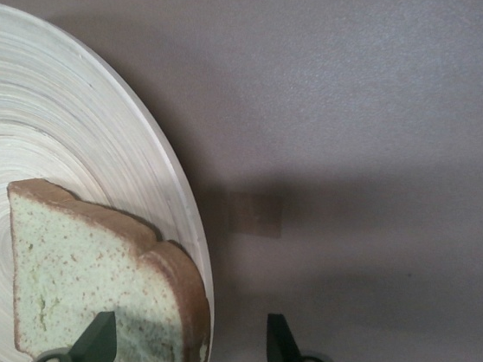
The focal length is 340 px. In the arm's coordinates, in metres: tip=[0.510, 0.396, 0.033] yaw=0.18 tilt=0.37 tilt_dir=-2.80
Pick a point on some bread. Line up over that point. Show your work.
Bread: pixel (84, 274)
Going straight down, the gripper lands at: (194, 328)
Offset right in the image ≈ -0.057 m
Offset up in the image ≈ 0.024 m
Image right, in the arm's axes = (cos(yaw), sin(yaw)) = (cos(0.18), sin(0.18)) = (0.984, 0.179)
Image up, in the arm's axes = (-sin(yaw), cos(yaw)) = (-0.179, 0.984)
Move = offset right × image right + offset up × image up = -0.057 × (0.984, 0.179) + 0.024 × (-0.179, 0.984) = (-0.060, 0.013) m
Goal = tip + move = (0.510, 0.396) + (-0.060, 0.013) = (0.450, 0.409) m
Length of the move = √((-0.060)² + 0.013²) = 0.061 m
Already lined up (within 0.02 m)? 0.061 ≥ 0.02, so no
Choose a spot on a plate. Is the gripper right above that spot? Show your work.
Plate: pixel (41, 111)
Going straight down, the gripper lands at: (194, 328)
Offset right in the image ≈ -0.098 m
Offset up in the image ≈ 0.108 m
Image right, in the arm's axes = (cos(yaw), sin(yaw)) = (cos(0.18), sin(0.18)) = (0.984, 0.179)
Image up, in the arm's axes = (-sin(yaw), cos(yaw)) = (-0.179, 0.984)
Move = offset right × image right + offset up × image up = -0.098 × (0.984, 0.179) + 0.108 × (-0.179, 0.984) = (-0.116, 0.089) m
Goal = tip + move = (0.510, 0.396) + (-0.116, 0.089) = (0.394, 0.485) m
Length of the move = √((-0.116)² + 0.089²) = 0.146 m
Lined up (within 0.02 m)? 0.146 ≥ 0.02, so no
